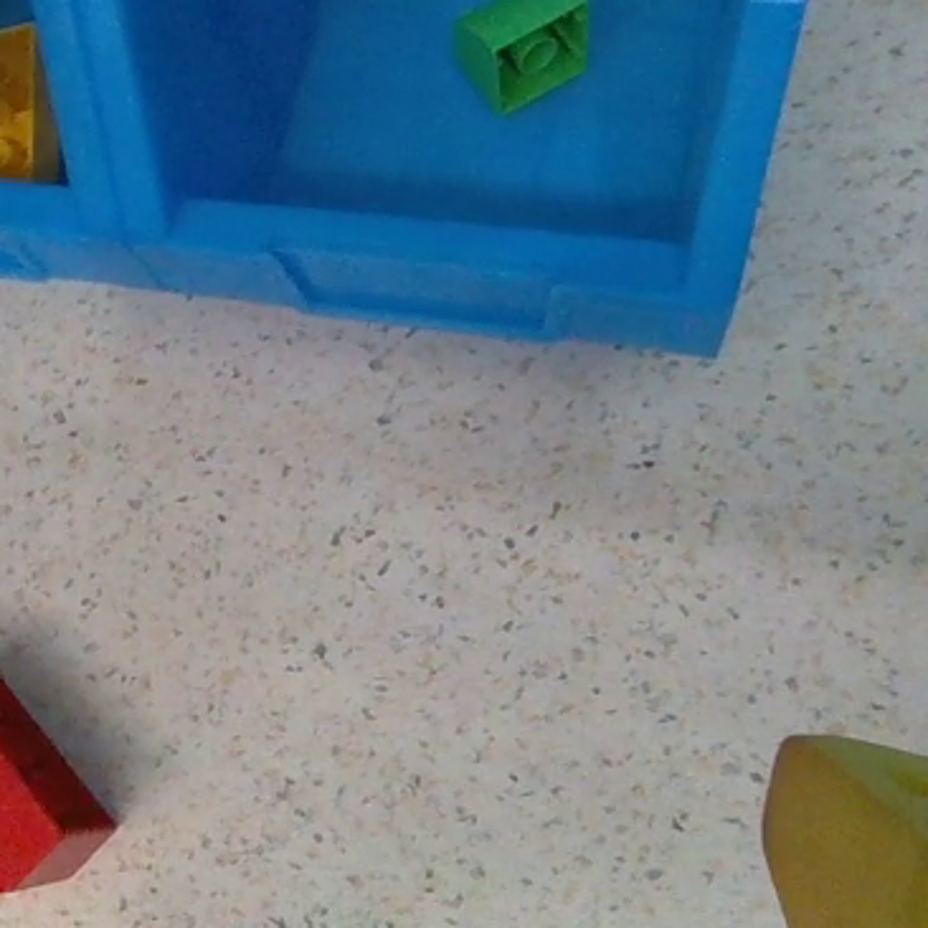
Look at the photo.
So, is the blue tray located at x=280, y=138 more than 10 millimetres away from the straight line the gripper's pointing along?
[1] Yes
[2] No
1
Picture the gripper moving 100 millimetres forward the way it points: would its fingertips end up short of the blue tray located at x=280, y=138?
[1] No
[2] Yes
2
